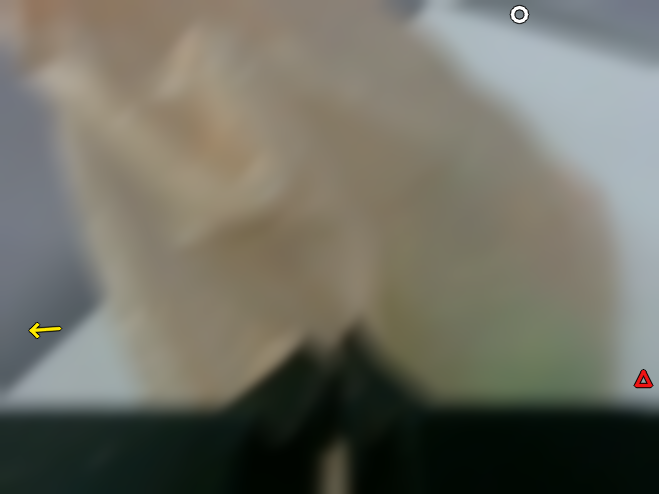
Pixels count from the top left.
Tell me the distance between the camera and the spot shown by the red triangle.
24.9 centimetres
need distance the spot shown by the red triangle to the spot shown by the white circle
34.2 centimetres
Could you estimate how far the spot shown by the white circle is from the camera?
44.2 centimetres
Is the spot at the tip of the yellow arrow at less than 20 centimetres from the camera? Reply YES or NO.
NO
